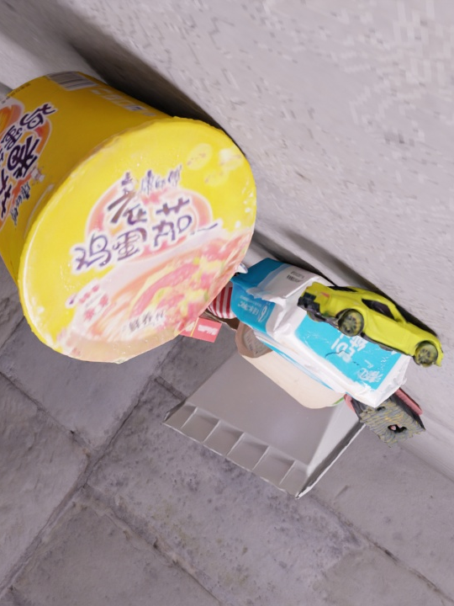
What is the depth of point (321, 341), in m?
0.58
